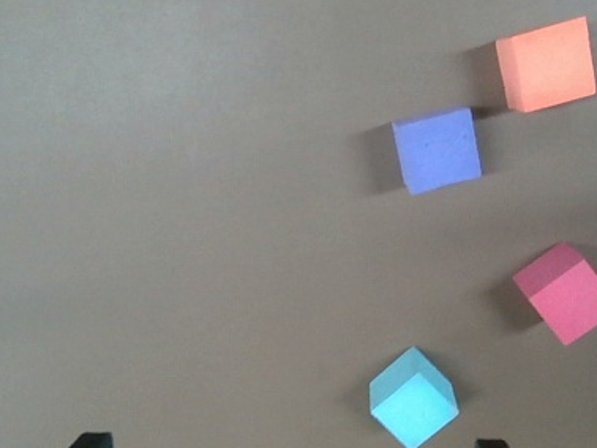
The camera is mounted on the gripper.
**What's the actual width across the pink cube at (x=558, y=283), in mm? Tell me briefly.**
In reality, the pink cube at (x=558, y=283) is 60 millimetres wide.

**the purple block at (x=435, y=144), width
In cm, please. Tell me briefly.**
The purple block at (x=435, y=144) is roughly 6.4 centimetres across.

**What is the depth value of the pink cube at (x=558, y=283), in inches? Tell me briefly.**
The pink cube at (x=558, y=283) sits 21.2 inches from the camera.

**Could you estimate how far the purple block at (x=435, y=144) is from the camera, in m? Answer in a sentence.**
The camera sees the purple block at (x=435, y=144) at a depth of 0.511 metres.

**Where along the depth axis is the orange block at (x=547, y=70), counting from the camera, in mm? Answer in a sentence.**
The orange block at (x=547, y=70) is at a depth of 492 millimetres.

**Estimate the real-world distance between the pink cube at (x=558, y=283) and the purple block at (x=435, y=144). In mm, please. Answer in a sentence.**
The pink cube at (x=558, y=283) and the purple block at (x=435, y=144) sit about 166 millimetres from each other.

